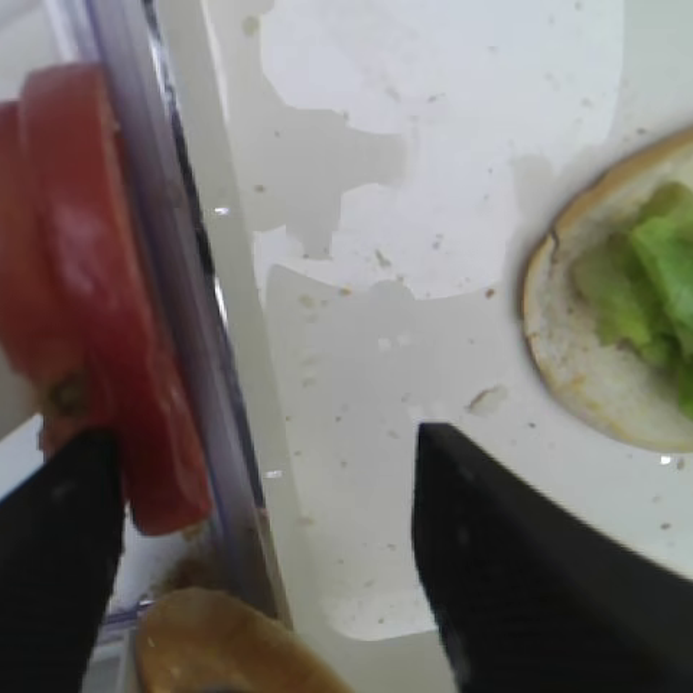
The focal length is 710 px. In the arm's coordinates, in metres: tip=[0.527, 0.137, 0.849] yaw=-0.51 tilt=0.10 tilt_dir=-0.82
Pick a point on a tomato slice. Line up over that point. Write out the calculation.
Tomato slice: pixel (68, 126)
Going straight down, the gripper lands at: (242, 320)
Offset right in the image ~ -0.030 m
Offset up in the image ~ 0.056 m
Image right, in the arm's axes = (cos(yaw), sin(yaw)) = (cos(-0.51), sin(-0.51)) = (0.873, -0.488)
Image up, in the arm's axes = (-sin(yaw), cos(yaw)) = (0.488, 0.873)
Move = offset right * image right + offset up * image up = -0.030 * (0.873, -0.488) + 0.056 * (0.488, 0.873) = (0.001, 0.064) m
New position = tip + move = (0.527, 0.137) + (0.001, 0.064) = (0.528, 0.201) m
Distance to move = sqrt(0.001**2 + 0.064**2) = 0.064 m
Lined up already (within 0.02 m)? 0.064 >= 0.02, so no
